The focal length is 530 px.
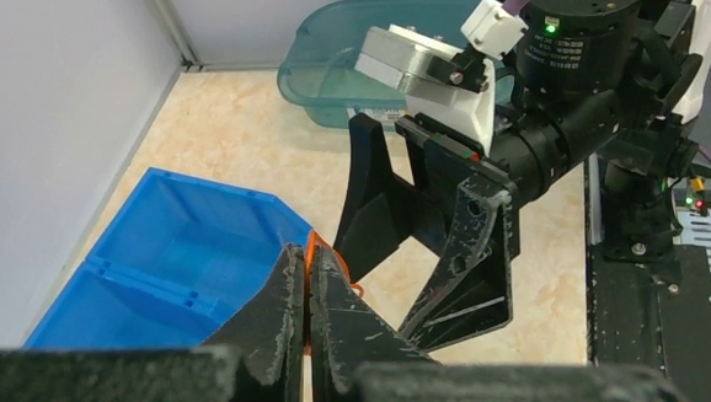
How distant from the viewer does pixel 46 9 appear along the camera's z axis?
73.1 cm

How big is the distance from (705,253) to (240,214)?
53.6 centimetres

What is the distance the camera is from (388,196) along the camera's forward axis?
13.12 inches

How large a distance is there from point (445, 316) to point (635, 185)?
0.423 metres

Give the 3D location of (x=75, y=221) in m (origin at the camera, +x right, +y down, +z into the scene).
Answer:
(-0.452, 0.034, 0.820)

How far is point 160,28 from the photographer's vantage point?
38.82 inches

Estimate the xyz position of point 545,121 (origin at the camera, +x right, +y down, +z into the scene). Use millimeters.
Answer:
(108, -46, 315)

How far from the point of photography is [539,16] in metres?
0.274

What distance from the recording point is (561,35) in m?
0.274

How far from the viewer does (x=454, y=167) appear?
0.271m

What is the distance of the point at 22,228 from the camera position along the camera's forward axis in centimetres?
72.5

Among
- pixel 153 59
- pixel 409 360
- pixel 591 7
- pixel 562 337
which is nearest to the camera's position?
pixel 409 360

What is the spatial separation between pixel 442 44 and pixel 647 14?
18.0 centimetres

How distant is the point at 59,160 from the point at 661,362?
82.2cm

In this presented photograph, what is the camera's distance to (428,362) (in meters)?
0.075

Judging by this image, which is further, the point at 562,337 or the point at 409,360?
the point at 562,337

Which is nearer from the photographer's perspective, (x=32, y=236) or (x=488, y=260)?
(x=488, y=260)

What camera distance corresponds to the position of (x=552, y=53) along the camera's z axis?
284 mm

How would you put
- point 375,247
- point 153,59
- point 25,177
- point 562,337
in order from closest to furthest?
point 375,247 → point 562,337 → point 25,177 → point 153,59

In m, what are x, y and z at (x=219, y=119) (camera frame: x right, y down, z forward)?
(-0.238, -0.141, 0.905)

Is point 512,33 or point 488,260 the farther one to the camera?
point 488,260

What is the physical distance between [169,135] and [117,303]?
343 millimetres

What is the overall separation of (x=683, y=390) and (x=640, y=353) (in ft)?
1.993
